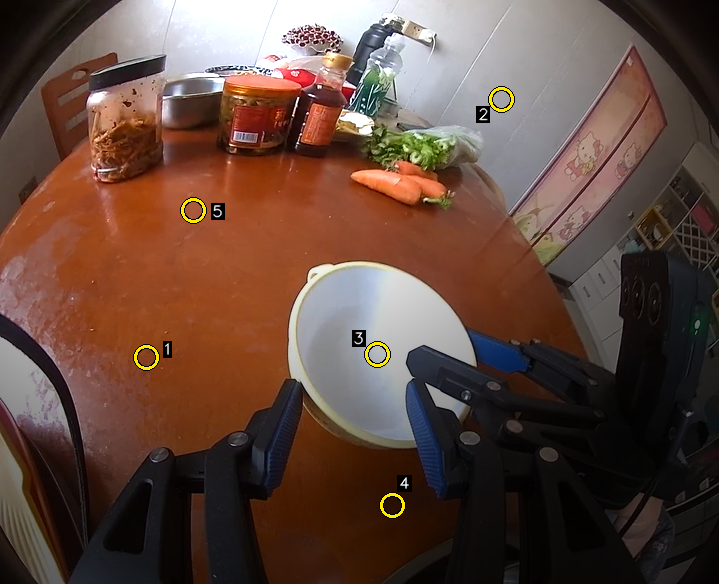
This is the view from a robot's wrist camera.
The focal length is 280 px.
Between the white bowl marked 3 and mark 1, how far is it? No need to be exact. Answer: 15 cm
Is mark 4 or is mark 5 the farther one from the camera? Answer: mark 5
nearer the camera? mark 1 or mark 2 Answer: mark 1
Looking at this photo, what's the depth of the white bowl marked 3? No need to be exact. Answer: 18 cm
